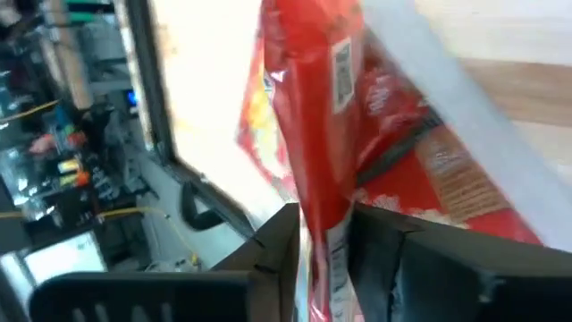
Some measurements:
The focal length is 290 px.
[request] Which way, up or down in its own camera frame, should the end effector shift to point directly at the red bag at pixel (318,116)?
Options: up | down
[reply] up
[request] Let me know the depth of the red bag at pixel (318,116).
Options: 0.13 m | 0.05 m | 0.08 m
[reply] 0.08 m
